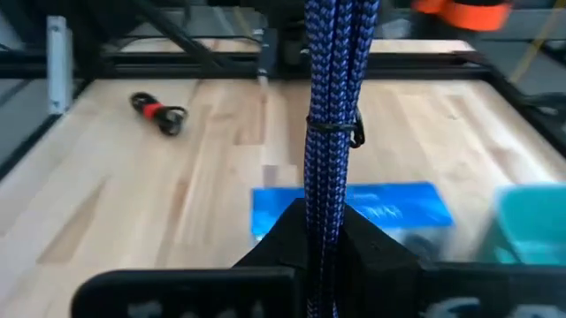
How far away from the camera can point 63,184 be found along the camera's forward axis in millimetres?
339

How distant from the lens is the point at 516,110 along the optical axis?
0.458m

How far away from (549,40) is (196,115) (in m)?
3.639

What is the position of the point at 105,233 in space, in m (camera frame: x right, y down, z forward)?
(-0.189, 0.077, 0.295)

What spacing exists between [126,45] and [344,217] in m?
0.662

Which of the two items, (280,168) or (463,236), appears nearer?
(463,236)

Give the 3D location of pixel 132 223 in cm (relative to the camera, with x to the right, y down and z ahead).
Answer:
(-16.6, 6.9, 30.4)

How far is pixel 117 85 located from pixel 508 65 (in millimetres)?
2915

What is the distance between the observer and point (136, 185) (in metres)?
0.341

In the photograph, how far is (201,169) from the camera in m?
0.361

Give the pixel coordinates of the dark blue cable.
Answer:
(332, 141)

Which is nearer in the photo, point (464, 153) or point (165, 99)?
point (464, 153)

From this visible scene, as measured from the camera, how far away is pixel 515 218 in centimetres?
26.6

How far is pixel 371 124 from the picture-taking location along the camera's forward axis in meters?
0.432

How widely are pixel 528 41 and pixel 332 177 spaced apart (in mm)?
3661

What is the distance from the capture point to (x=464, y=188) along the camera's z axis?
1.137 feet

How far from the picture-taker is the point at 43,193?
329 mm
